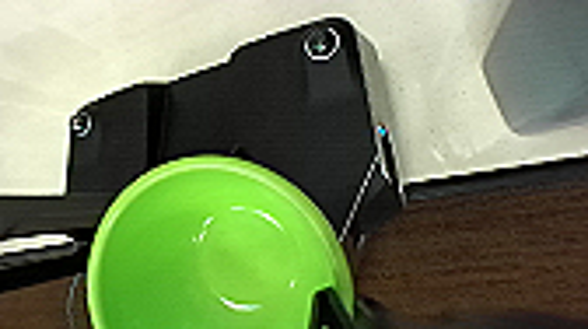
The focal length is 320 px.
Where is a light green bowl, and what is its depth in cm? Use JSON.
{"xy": [218, 253], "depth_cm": 17.8}
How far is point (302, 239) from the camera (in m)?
0.17
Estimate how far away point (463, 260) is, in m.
0.65
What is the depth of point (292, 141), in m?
0.48
